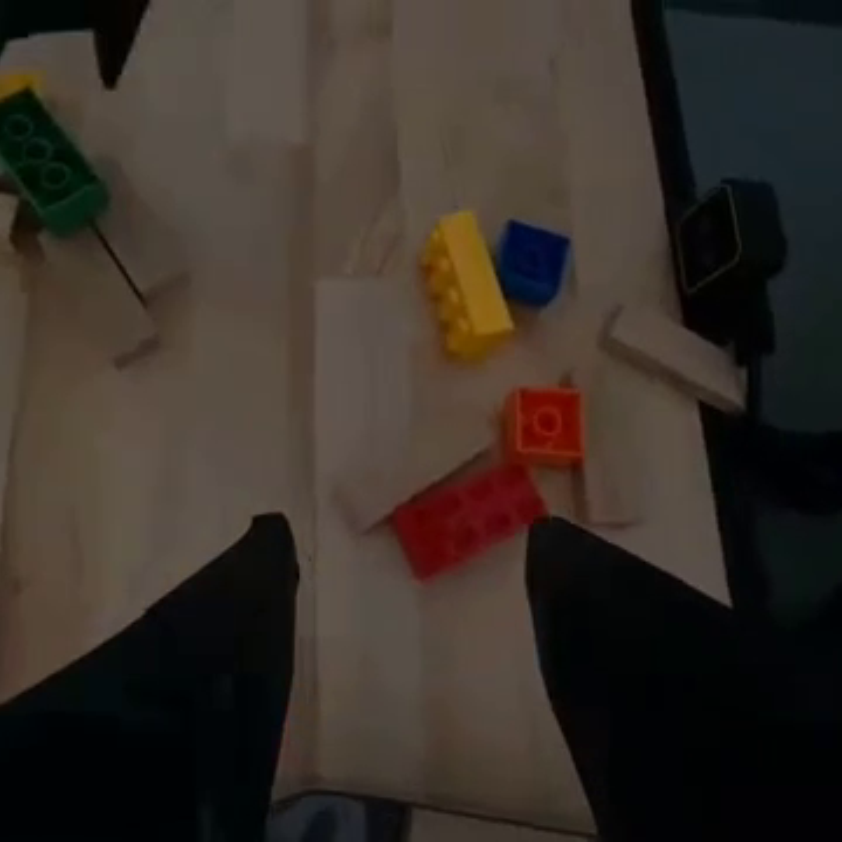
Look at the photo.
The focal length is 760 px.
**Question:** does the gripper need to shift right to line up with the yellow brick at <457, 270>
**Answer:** yes

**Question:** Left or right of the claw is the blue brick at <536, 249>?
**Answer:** right

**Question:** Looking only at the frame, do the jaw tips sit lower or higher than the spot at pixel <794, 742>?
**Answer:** higher

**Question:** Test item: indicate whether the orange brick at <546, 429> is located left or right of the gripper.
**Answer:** right

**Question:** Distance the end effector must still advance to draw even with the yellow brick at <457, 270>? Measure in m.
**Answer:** 0.265 meters

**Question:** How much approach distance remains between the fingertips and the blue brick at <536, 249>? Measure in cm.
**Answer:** 28.7 centimeters

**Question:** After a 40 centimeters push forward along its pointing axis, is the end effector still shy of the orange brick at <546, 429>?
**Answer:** no

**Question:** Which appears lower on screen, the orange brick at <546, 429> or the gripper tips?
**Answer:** the gripper tips

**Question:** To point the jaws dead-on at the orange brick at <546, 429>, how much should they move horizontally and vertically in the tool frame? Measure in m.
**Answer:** 0.080 meters to the right, then 0.066 meters down

